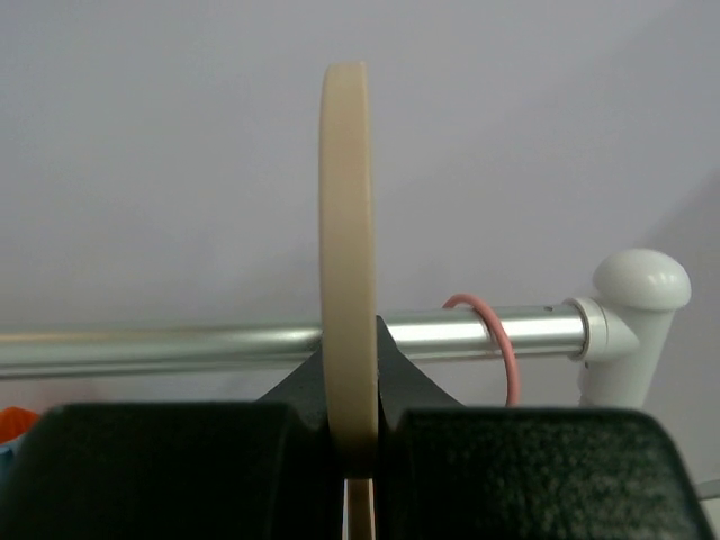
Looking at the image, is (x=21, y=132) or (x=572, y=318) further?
(x=21, y=132)

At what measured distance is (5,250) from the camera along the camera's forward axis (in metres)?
0.348

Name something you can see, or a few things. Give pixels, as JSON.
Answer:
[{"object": "pink hanger", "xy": [502, 339]}, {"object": "cream hanger", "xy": [345, 225]}]

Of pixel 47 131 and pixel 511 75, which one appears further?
pixel 511 75

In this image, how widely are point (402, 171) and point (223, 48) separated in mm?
166

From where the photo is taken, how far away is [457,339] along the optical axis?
163 millimetres

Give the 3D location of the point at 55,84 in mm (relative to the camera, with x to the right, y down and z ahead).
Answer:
(-214, -131, 303)

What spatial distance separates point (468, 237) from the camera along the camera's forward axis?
0.421 m

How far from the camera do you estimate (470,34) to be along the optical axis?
13.26 inches

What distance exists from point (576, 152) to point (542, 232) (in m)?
0.080

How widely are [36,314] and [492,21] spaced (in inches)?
17.60

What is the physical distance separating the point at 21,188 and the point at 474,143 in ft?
1.181

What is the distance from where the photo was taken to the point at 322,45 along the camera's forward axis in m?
0.322

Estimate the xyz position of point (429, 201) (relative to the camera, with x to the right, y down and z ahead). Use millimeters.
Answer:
(59, -64, 396)

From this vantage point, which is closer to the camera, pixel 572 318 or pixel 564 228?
pixel 572 318

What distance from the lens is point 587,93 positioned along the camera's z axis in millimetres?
376

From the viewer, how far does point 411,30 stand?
1.075ft

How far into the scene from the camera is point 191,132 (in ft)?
1.092
